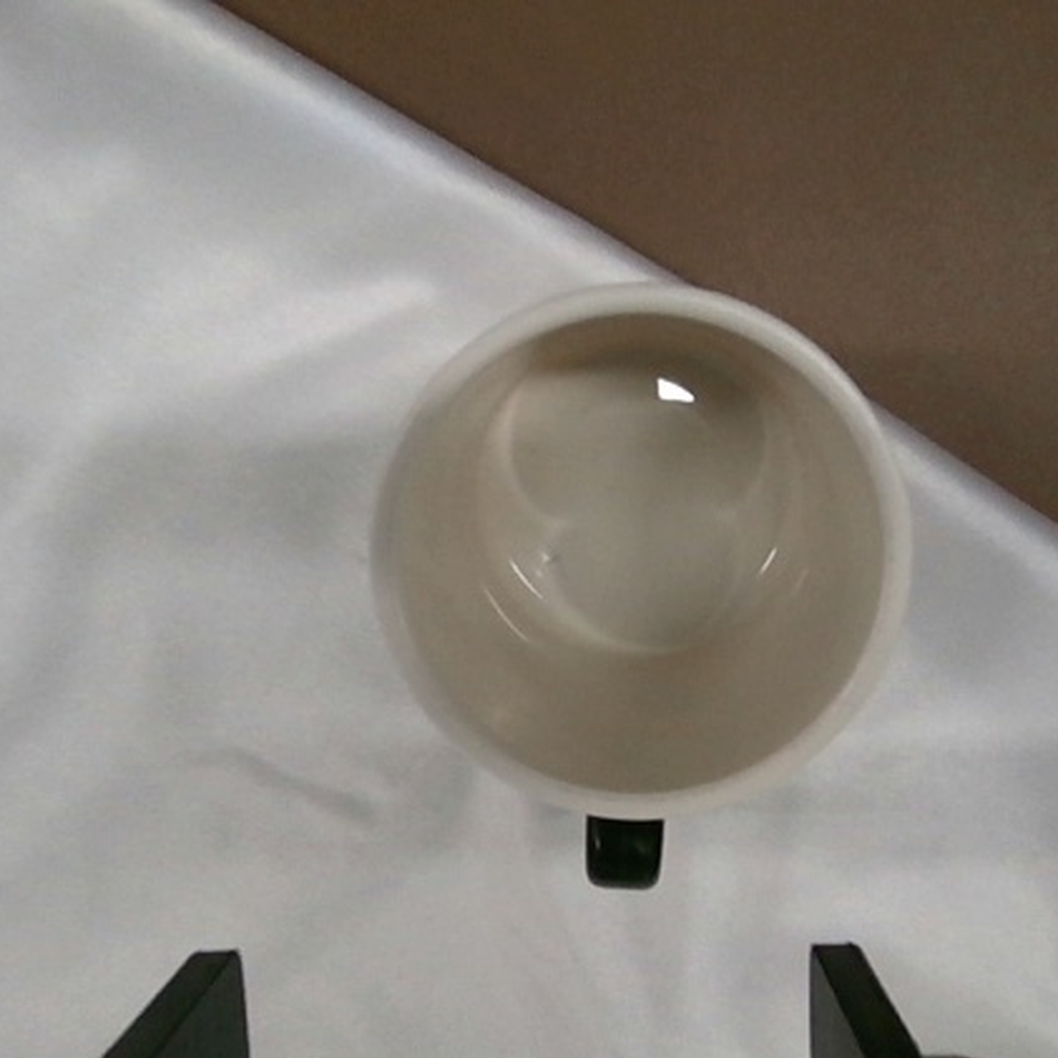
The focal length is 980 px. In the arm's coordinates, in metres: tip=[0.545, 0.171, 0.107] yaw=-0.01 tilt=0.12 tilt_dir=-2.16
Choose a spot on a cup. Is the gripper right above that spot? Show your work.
Cup: pixel (642, 541)
Where the gripper would land: (564, 797)
Error right in the image ≈ 0.018 m
Error up in the image ≈ 0.055 m
Image right, in the arm's axes = (cos(yaw), sin(yaw)) = (cos(-0.01), sin(-0.01)) = (1.000, -0.010)
Image up, in the arm's axes = (-sin(yaw), cos(yaw)) = (0.010, 1.000)
Move = error right · image right + error up · image up = 0.018 · (1.000, -0.010) + 0.055 · (0.010, 1.000) = (0.019, 0.055) m
Target = tip + move = (0.545, 0.171) + (0.019, 0.055) = (0.564, 0.226) m
Distance to move = √(0.019² + 0.055²) = 0.058 m
Lined up (within 0.02 m)? 0.058 ≥ 0.02, so no
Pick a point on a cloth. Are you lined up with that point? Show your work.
Cloth: pixel (126, 277)
Where the gripper would land: (564, 797)
Error right in the image ≈ -0.113 m
Error up in the image ≈ 0.125 m
Image right, in the arm's axes = (cos(yaw), sin(yaw)) = (cos(-0.01), sin(-0.01)) = (1.000, -0.010)
Image up, in the arm's axes = (-sin(yaw), cos(yaw)) = (0.010, 1.000)
Move = error right · image right + error up · image up = -0.113 · (1.000, -0.010) + 0.125 · (0.010, 1.000) = (-0.112, 0.126) m
Target = tip + move = (0.545, 0.171) + (-0.112, 0.126) = (0.433, 0.297) m
Distance to move = √((-0.112)² + 0.126²) = 0.169 m
Lined up (within 0.02 m)? 0.169 ≥ 0.02, so no
